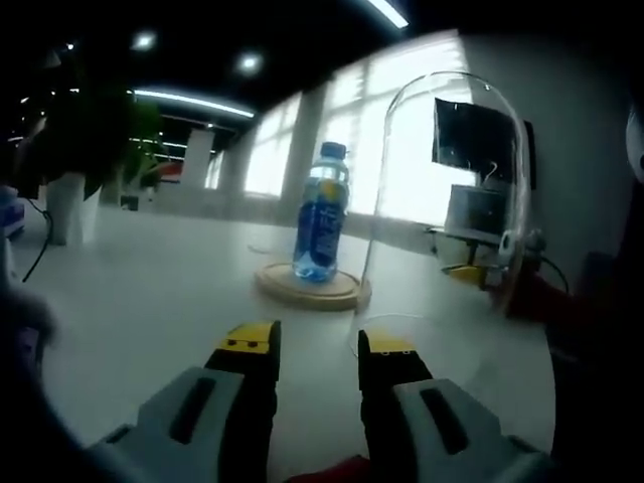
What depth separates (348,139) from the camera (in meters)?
2.02

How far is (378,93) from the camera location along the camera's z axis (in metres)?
1.74

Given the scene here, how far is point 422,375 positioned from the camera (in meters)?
0.06

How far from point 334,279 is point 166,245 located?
389 mm

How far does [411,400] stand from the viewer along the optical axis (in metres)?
0.05

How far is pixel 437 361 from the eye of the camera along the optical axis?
0.16 meters

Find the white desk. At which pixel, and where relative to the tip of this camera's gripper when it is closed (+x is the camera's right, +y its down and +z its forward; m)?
(151, 282), offset (-0.232, 0.013, 0.083)

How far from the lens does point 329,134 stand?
7.410ft

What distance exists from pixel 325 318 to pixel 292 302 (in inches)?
1.91

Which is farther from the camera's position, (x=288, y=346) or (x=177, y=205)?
(x=177, y=205)

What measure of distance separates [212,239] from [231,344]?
55.7 centimetres

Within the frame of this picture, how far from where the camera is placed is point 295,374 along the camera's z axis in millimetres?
133

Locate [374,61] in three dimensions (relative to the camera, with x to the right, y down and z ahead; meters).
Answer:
(0.537, -1.949, 1.785)

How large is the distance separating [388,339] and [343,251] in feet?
2.20

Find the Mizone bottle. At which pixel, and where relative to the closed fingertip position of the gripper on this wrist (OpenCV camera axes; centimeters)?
(322, 212), offset (-0.4, -8.0, 17.2)

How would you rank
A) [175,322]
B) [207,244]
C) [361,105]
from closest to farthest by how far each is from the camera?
[175,322], [207,244], [361,105]

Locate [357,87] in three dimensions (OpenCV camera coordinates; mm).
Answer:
(342, -1656, 1972)

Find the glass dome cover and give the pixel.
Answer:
(453, 201)

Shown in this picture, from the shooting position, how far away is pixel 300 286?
284 millimetres

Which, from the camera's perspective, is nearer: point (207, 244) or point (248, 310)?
point (248, 310)
